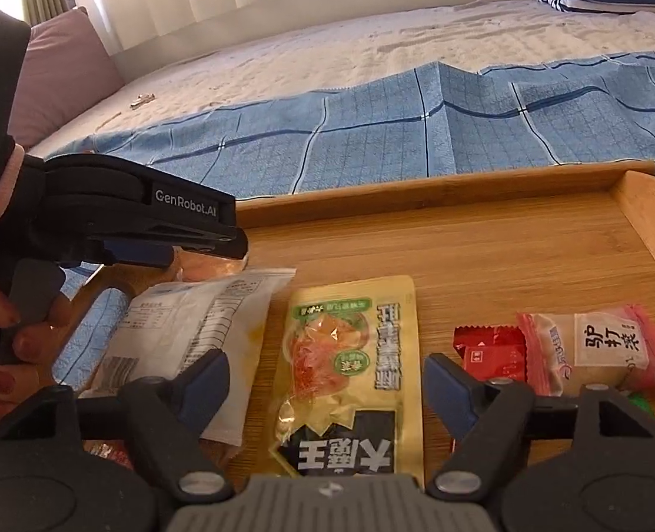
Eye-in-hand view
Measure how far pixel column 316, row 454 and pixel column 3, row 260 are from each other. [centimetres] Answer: 13.5 cm
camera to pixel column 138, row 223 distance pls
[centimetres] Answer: 14.5 cm
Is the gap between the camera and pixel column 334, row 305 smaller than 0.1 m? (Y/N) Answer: N
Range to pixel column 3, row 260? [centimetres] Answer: 12.6 cm
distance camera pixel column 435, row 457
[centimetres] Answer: 14.4 cm
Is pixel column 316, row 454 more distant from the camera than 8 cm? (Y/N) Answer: Y
